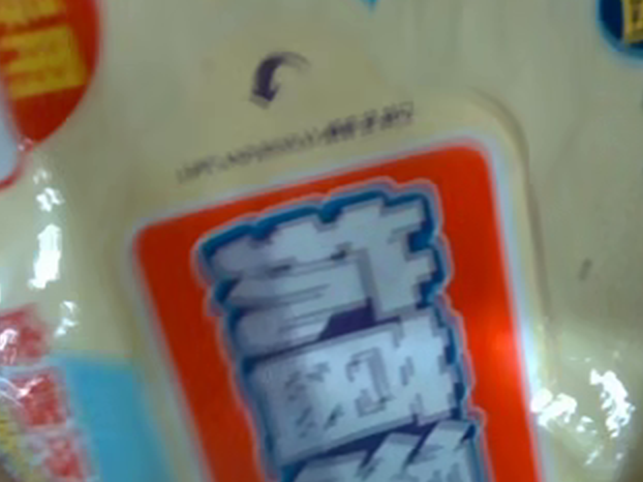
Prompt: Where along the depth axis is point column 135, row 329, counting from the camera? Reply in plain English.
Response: The camera is separated from point column 135, row 329 by 7.8 centimeters.

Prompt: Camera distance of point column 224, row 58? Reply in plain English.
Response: The estimated depth of point column 224, row 58 from the camera is 7.7 centimeters.

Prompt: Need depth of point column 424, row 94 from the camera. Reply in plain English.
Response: The distance from the camera to point column 424, row 94 is 7.8 centimeters.

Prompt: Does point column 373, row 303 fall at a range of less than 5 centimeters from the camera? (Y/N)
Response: N

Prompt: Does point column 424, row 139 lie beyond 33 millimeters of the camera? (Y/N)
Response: Y

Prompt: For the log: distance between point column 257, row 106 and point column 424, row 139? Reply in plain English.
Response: Straight-line distance, point column 257, row 106 to point column 424, row 139: 2.0 centimeters.

